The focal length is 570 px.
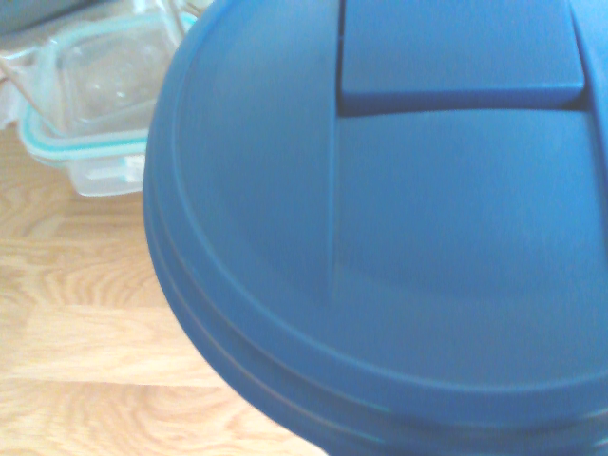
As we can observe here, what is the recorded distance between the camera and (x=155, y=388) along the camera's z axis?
351 mm

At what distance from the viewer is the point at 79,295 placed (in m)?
0.385

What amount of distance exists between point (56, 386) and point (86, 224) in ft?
0.373

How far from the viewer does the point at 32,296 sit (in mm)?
387

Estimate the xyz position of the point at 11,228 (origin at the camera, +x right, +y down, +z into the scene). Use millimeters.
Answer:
(-209, 4, 415)

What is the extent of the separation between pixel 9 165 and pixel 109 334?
169mm

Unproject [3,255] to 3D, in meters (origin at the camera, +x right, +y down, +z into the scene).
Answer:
(-0.210, 0.022, 0.405)

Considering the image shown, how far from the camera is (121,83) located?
15.78 inches

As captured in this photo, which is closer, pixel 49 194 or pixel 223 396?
pixel 223 396

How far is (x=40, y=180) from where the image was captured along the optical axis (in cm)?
43.4

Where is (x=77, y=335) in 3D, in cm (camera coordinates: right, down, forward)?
(-14.6, 7.2, 37.2)

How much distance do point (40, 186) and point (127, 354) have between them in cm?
15.5

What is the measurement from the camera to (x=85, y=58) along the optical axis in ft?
1.345

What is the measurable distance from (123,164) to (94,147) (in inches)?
0.78

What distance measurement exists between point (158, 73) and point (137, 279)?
14.3 cm

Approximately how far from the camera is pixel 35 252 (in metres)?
0.404

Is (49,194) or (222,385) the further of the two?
(49,194)

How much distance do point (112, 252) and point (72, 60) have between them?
5.43 inches

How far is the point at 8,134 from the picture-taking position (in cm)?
45.8

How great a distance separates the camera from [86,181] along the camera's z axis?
0.372 meters

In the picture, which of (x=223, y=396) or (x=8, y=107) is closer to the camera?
(x=223, y=396)
